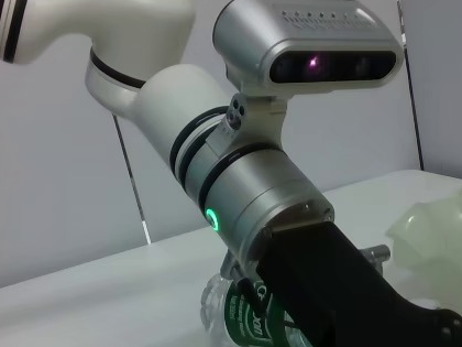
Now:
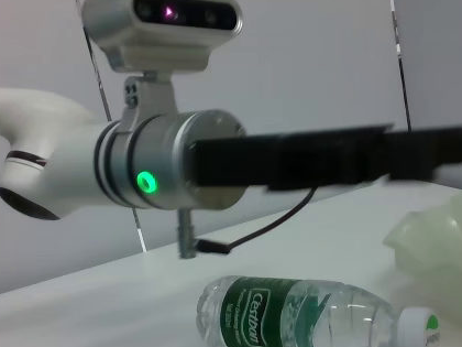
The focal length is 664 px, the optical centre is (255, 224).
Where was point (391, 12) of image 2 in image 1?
[396, 1]
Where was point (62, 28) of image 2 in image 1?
hidden
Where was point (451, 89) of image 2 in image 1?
[459, 81]
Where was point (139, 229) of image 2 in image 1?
[143, 222]
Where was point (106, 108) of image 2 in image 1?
hidden
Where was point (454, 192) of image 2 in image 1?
out of view
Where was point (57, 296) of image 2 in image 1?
[62, 288]
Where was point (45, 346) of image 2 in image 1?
[50, 337]
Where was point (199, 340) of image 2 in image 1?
[204, 332]
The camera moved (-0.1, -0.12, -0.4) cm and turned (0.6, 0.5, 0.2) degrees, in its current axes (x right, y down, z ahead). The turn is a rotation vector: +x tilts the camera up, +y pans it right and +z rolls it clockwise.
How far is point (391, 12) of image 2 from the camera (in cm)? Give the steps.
Same point in image 1: (396, 1)
Lens distortion: small
With the camera's turn undone = (396, 1) rotated by (-0.6, -0.5, -0.2) degrees = (389, 9)
Shift in y = 9 - 12 = -3 px, too small to triangulate
Depth ≈ 90.3 cm
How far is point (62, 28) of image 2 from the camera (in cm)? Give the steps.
Same point in image 1: hidden, so can't triangulate
Depth ≈ 79.0 cm
